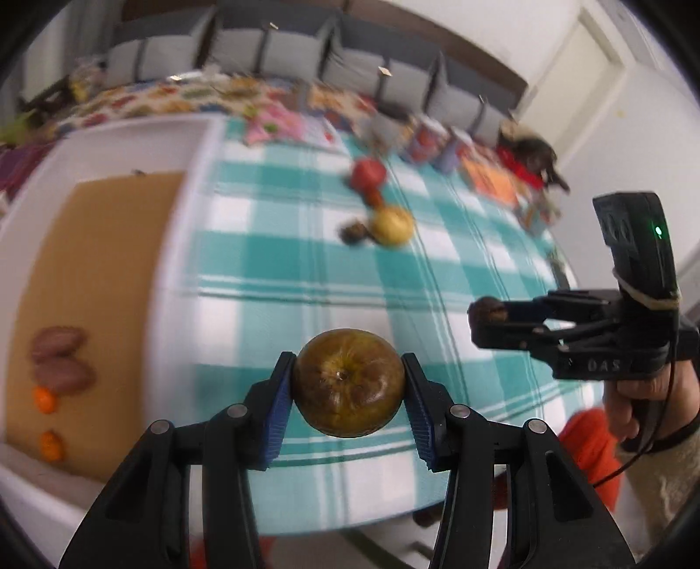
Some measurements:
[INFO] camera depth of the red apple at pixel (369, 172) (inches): 16.8
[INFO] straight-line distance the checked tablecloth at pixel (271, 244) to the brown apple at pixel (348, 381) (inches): 11.1
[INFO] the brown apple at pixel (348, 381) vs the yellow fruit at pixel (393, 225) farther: yellow fruit
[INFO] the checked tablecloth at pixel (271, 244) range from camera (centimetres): 34.2
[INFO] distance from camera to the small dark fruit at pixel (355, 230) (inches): 14.6
